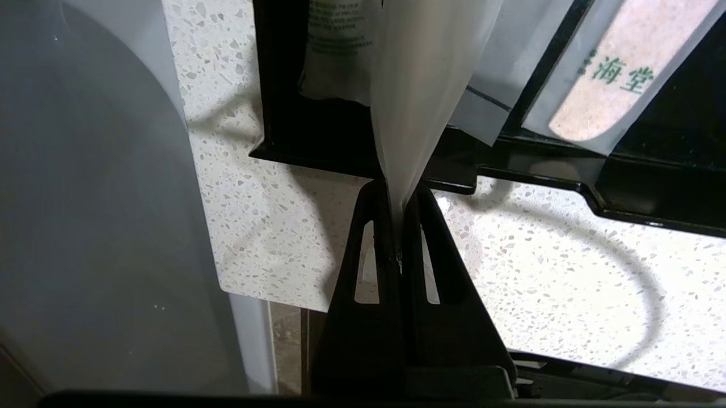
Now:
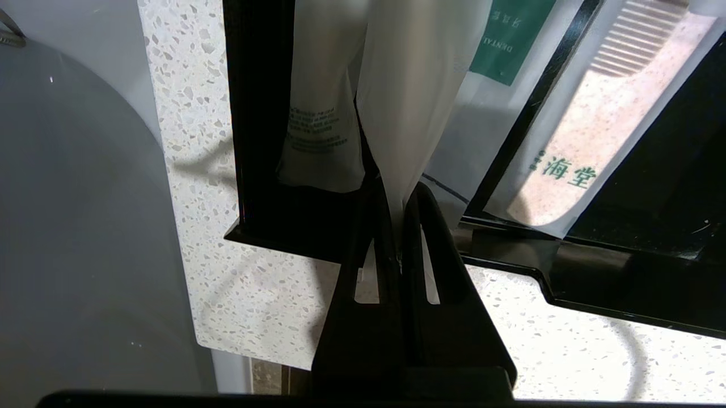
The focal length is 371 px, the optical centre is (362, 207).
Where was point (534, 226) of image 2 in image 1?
[577, 142]
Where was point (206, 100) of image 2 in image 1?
[220, 17]
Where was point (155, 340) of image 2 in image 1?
[176, 304]
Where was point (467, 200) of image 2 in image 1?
[508, 109]
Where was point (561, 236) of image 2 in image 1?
[607, 152]
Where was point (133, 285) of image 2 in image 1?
[152, 251]
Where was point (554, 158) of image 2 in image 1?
[607, 59]
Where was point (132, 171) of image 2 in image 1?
[144, 135]
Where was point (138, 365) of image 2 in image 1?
[162, 327]
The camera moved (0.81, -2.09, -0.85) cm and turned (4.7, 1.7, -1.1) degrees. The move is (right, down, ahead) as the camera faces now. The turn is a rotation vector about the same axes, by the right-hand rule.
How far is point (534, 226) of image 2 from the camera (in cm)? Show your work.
Match in image 1: (577, 142)
Lens distortion: small
With the camera's turn undone = (577, 142) rotated by (-4.7, -1.7, 1.1) degrees = (561, 178)
Shift in y = 178 - 226 = -48 px
Pixels from centre = 178 - 207 = -29 px
Depth = (focal length · move down - pixels from centre · move ahead) / shift = (371 · (-2.09) - (-29) · (-0.85)) / (-48) = (-775.39 - 24.65) / (-48) = -800.04 / (-48) = 16.7 cm
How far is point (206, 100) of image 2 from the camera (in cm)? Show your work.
Match in image 1: (220, 17)
Lens distortion: small
With the camera's turn undone = (220, 17) rotated by (-4.7, -1.7, 1.1) degrees = (216, 49)
Shift in y = 49 - 100 = -51 px
Pixels from centre = 49 - 207 = -158 px
Depth = (focal length · move down - pixels from centre · move ahead) / shift = (371 · (-2.09) - (-158) · (-0.85)) / (-51) = (-775.39 - 134.3) / (-51) = -909.69 / (-51) = 17.8 cm
